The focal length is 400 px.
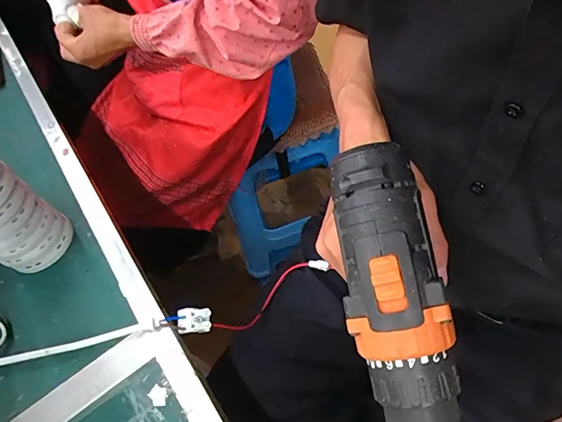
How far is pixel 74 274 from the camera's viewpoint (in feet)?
1.318

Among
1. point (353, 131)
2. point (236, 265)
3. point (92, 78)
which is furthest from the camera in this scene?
point (236, 265)

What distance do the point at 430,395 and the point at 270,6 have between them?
45.6 centimetres

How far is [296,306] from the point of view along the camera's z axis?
441mm

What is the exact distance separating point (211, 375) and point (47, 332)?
0.168 meters

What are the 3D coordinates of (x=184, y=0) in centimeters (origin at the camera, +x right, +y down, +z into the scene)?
(-13.2, -29.0, 55.8)

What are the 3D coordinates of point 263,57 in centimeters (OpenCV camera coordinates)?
(-2.4, -21.4, 56.1)

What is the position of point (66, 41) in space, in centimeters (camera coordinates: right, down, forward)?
(-31.2, -24.7, 60.2)

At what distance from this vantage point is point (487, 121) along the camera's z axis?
262 mm

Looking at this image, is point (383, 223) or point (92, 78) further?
point (92, 78)

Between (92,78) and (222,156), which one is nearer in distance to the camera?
(222,156)

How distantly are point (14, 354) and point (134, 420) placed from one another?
121mm

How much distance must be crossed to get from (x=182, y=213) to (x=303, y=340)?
44.2 cm

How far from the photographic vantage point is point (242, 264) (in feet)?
3.852

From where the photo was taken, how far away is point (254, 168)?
0.828 m

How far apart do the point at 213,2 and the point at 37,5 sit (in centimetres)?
41.6

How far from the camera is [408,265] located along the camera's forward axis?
201 mm

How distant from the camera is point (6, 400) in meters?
0.347

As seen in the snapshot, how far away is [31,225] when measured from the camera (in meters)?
0.387

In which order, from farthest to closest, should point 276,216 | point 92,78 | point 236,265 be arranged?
point 276,216 → point 236,265 → point 92,78

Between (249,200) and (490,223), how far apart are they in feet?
2.087

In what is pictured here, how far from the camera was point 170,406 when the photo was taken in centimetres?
31.8
